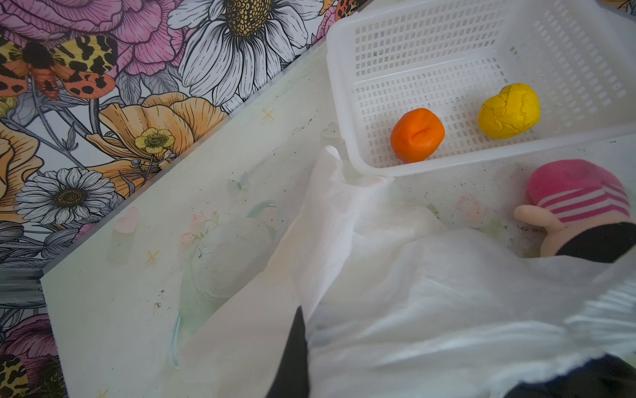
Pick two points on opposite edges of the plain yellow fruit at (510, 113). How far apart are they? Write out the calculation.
Physical size ~ 6.3 cm
Edge pixels: (496, 95), (524, 131)
Size in the image = sqrt((524 - 496)**2 + (131 - 95)**2) = 46 px
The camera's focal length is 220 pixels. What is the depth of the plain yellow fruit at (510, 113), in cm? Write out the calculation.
Depth = focal length * physical size / size in the image = 220 * 6.3 / 46 = 30.1 cm
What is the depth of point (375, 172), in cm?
27.7
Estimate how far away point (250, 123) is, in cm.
46.0
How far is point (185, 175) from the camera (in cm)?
44.7
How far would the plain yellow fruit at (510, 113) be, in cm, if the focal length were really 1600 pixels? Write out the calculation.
Depth = focal length * physical size / size in the image = 1600 * 6.3 / 46 = 219.1 cm
